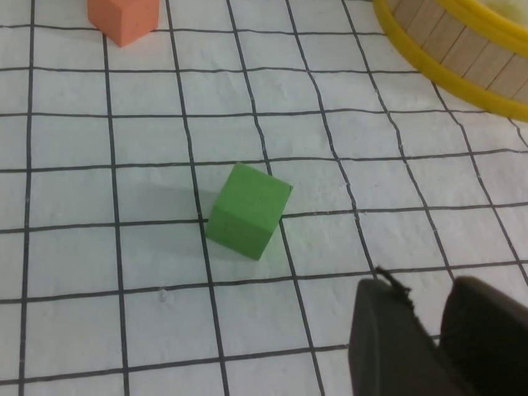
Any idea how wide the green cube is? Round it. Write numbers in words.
three centimetres

